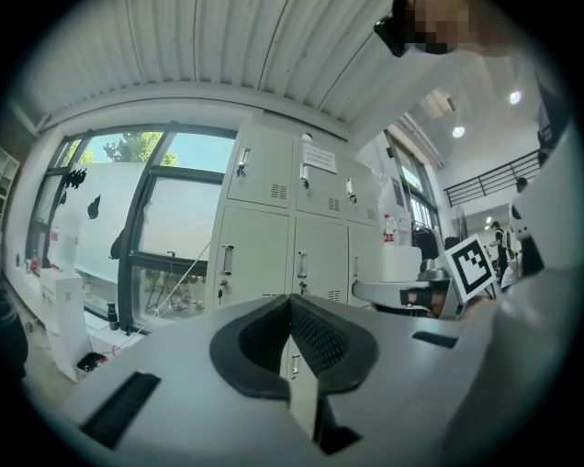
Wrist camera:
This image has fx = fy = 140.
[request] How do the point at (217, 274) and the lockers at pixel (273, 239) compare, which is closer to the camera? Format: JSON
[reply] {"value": "point at (217, 274)"}
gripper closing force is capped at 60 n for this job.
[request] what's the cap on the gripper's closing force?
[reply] the closing force is capped at 60 n.
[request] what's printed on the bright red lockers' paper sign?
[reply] the lockers aren't bright red, they're a pale grey-green, and the print on the sign is too small to read.
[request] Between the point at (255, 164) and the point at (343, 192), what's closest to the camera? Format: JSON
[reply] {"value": "point at (255, 164)"}
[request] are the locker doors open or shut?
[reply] the locker doors are shut.
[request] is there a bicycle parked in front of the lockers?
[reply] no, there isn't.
